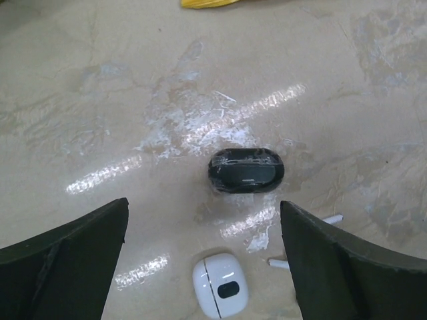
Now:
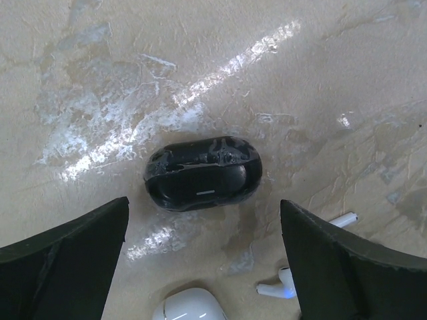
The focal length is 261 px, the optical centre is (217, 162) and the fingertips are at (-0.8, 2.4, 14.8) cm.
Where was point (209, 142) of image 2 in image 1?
[254, 149]
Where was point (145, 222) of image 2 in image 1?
[198, 200]
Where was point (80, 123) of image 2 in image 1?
[169, 127]
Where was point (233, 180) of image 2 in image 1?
[266, 175]
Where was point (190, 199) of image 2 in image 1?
[237, 183]
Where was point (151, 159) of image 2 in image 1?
[216, 155]
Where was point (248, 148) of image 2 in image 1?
[278, 157]
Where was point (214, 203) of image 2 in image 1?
[252, 189]
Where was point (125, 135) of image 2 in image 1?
[197, 139]
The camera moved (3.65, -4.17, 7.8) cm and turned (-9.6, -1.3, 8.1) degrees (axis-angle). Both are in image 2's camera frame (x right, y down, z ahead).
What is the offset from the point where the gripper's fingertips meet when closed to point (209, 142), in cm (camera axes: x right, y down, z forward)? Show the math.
Same point in image 1: (254, 149)
Lens distortion: small
With the camera's turn undone = (254, 149) rotated by (9.6, 1.3, -8.1) degrees = (256, 99)
Disparity in x = 256 - 209 = 47 px
Pixels from centre = 256 - 217 = 39 px
Depth = (focal length * move right - pixels from centre * move ahead) / disparity = (261 * 3.65 - 39 * 7.8) / 47 = (952.65 - 304.2) / 47 = 648.45 / 47 = 13.8 cm
Right of the camera = (x - centre x) * depth / focal length = (209 - 217) * 13.8 / 261 = -0.4 cm
Down from the camera = (y - centre y) * depth / focal length = (142 - 162) * 13.8 / 261 = -1.1 cm
From the fingertips = (right, down, depth) - fingertips = (-0.4, -1.1, 13.8) - (-0.8, 2.4, 14.8) = (0.4, -3.5, -1.0) cm
Is that point where the fingertips would close? no
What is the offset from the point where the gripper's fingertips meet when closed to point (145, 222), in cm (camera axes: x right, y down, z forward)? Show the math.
Same point in image 1: (198, 200)
Lens distortion: small
With the camera's turn undone = (198, 200) rotated by (9.6, 1.3, -8.1) degrees = (207, 158)
Disparity in y = 158 - 222 = -64 px
Pixels from centre = 158 - 162 = -4 px
Depth = (focal length * move down - pixels from centre * move ahead) / disparity = (261 * (-4.17) - (-4) * 7.8) / (-64) = (-1088.37 - (-31.2)) / (-64) = -1057.17 / (-64) = 16.5 cm
Right of the camera = (x - centre x) * depth / focal length = (145 - 217) * 16.5 / 261 = -4.6 cm
Down from the camera = (y - centre y) * depth / focal length = (222 - 162) * 16.5 / 261 = 3.8 cm
From the fingertips = (right, down, depth) - fingertips = (-4.6, 3.8, 16.5) - (-0.8, 2.4, 14.8) = (-3.8, 1.4, 1.7) cm
Is that point where the fingertips would close? no
